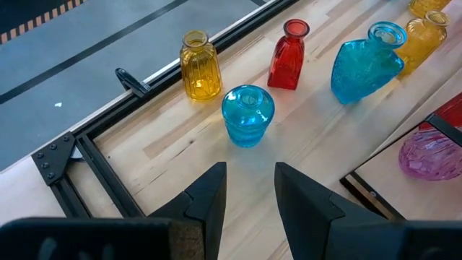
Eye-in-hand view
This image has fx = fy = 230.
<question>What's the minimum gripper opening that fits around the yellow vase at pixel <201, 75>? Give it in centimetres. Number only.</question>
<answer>5.5</answer>
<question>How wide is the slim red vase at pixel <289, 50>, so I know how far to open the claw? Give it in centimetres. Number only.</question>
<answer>4.6</answer>
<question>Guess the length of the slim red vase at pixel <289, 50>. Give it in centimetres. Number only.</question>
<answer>11.2</answer>
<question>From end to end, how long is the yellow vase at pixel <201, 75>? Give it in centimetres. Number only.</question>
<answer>10.9</answer>
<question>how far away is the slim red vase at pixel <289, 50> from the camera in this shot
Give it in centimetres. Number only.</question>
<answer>35.3</answer>
